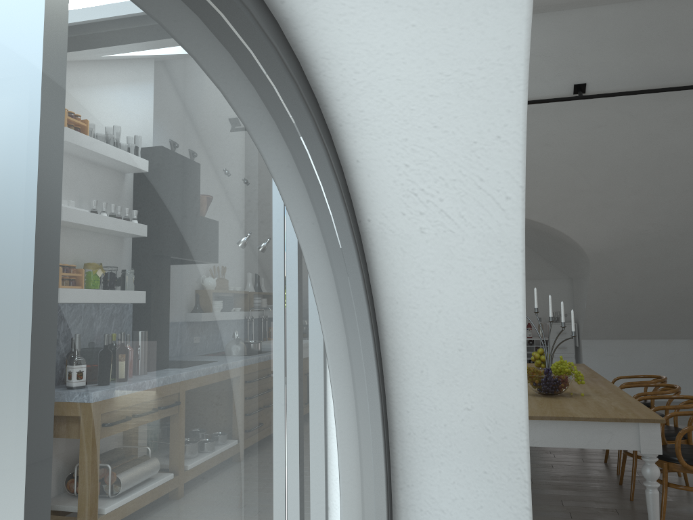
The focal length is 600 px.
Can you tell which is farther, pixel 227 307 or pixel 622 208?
pixel 227 307

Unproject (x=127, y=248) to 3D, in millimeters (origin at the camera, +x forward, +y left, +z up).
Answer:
(33581, 12256, -382)

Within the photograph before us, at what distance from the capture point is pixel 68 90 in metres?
32.3

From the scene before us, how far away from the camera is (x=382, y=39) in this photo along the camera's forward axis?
654mm

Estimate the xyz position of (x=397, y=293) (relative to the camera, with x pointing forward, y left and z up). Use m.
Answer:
(1.05, -0.09, -0.09)

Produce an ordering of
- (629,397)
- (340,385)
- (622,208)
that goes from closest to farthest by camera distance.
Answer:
(629,397), (622,208), (340,385)

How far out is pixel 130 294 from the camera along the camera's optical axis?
1308 inches

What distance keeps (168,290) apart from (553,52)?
30157 millimetres

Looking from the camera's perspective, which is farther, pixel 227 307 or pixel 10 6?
pixel 227 307

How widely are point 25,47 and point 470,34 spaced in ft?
57.2

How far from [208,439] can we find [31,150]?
63.7ft

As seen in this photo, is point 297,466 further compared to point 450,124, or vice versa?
point 297,466

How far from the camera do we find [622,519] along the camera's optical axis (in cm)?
408

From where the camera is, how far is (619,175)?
6823 millimetres

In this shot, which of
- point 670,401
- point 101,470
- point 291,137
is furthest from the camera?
point 101,470

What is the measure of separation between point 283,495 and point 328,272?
15.3 metres

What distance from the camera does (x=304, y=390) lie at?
1677 cm

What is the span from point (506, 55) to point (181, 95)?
34.3m

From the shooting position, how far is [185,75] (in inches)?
1272

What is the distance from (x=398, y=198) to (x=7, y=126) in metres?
17.3

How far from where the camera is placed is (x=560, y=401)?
4.12 metres

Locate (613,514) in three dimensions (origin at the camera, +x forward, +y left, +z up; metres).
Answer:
(4.17, -1.86, -1.90)

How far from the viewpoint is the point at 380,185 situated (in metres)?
0.90
